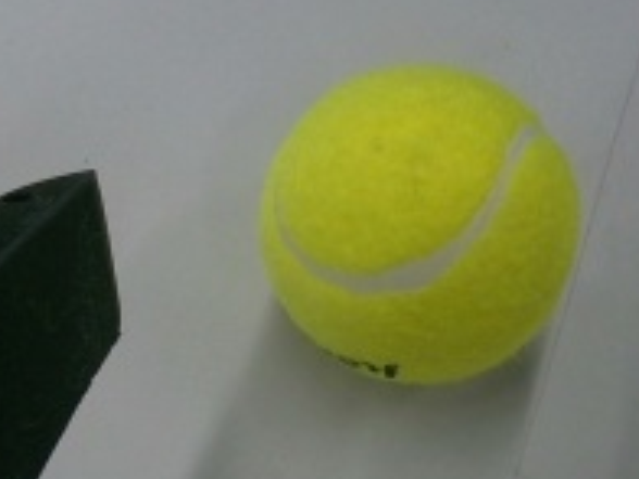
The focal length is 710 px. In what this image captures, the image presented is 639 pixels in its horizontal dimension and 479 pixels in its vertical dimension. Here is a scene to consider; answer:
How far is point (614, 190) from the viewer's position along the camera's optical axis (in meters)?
0.209

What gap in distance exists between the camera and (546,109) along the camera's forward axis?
0.223 metres

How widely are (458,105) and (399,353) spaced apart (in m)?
0.047

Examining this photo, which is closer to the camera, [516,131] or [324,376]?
[516,131]

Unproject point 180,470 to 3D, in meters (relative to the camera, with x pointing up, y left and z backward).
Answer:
(-0.049, 0.029, -0.150)

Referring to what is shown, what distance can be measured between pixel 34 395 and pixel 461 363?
80 millimetres

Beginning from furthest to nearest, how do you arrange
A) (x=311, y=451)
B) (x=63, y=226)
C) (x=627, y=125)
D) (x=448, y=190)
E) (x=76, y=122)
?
1. (x=627, y=125)
2. (x=76, y=122)
3. (x=311, y=451)
4. (x=448, y=190)
5. (x=63, y=226)

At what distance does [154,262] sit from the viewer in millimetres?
178

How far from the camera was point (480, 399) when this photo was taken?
0.167m

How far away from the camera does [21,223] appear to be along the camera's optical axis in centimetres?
8.1

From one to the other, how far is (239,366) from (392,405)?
37 millimetres

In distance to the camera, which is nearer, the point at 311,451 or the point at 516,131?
the point at 516,131

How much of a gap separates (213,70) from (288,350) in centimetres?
9.3

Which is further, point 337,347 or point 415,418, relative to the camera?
point 415,418

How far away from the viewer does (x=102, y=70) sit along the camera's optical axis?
0.210m

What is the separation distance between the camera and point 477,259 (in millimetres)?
121

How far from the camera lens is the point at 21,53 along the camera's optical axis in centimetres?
21.0

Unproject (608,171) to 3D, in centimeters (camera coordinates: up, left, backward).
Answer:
(2.1, -8.9, -21.2)

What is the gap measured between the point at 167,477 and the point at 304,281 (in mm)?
54

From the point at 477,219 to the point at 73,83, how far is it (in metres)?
0.135

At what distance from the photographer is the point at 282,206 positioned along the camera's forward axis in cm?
13.6

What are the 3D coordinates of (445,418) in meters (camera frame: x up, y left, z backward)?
(-0.042, -0.030, -0.163)

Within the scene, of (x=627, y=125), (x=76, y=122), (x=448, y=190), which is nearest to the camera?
(x=448, y=190)
